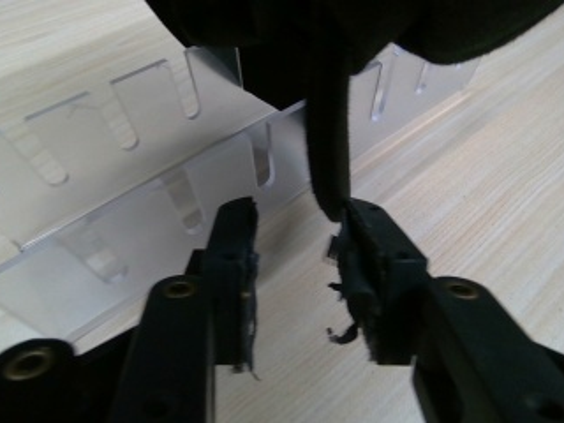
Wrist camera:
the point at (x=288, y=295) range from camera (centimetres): 18.9
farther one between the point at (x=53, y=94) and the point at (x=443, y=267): point at (x=53, y=94)
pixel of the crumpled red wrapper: no crumpled red wrapper visible
